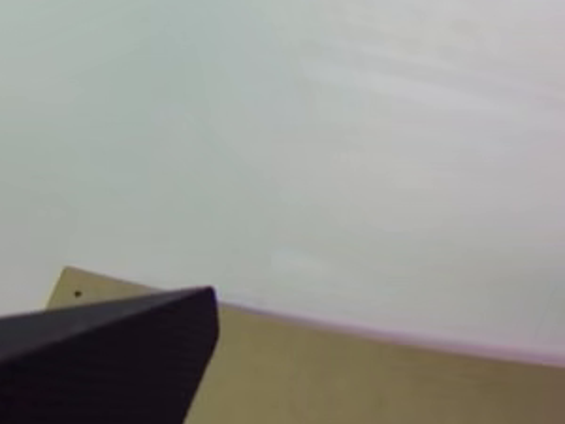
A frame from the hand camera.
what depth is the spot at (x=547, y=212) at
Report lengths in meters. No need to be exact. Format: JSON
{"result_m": 0.48}

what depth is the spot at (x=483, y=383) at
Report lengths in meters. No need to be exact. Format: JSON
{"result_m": 0.57}

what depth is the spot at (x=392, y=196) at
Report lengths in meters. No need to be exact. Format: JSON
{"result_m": 0.49}

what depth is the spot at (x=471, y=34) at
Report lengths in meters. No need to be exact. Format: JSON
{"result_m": 0.39}

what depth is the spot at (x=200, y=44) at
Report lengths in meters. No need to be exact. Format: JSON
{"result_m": 0.43}

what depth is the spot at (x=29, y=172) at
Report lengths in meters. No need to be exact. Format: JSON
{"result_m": 0.53}

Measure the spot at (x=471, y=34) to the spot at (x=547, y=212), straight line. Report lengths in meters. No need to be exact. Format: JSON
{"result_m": 0.17}

